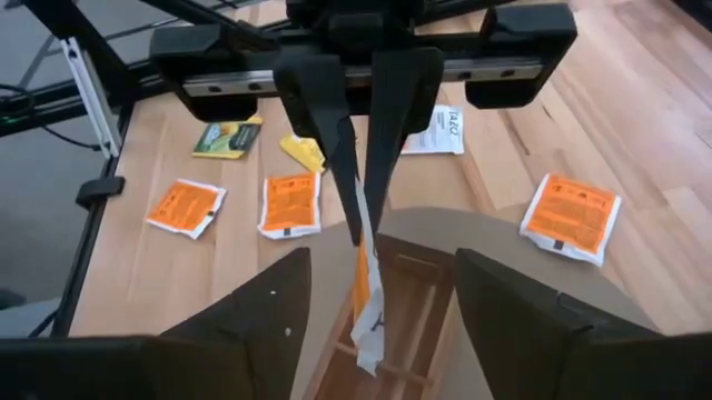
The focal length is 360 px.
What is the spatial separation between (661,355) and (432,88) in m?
0.137

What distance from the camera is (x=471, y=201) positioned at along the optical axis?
342 mm

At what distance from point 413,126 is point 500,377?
0.130 m

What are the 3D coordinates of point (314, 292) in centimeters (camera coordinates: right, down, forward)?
(-3.4, 8.1, 32.2)

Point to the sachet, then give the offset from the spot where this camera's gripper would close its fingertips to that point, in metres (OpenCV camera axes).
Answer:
(365,283), offset (-0.006, 0.011, 0.019)

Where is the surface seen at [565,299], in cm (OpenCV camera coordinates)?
(4.3, 2.0, 7.3)

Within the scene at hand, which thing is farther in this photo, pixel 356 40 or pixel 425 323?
pixel 425 323

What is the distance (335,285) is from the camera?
0.322 metres

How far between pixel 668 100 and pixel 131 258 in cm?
57.7

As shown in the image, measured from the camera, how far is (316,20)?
161mm

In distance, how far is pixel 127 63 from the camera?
0.535 meters

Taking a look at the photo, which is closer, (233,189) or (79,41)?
(233,189)

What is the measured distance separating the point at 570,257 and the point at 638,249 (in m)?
0.053

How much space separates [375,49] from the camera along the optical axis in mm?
161

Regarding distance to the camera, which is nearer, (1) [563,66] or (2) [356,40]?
(2) [356,40]

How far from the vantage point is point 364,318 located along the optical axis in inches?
4.87

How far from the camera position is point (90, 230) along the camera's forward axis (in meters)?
0.414

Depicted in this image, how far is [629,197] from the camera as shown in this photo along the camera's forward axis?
315mm
